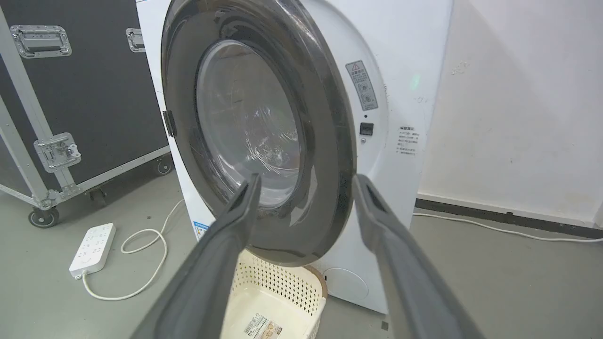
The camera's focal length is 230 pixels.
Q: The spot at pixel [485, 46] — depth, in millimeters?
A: 684 mm.
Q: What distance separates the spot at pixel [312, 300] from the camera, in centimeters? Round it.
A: 56 cm.
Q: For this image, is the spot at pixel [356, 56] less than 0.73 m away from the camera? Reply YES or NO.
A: YES.
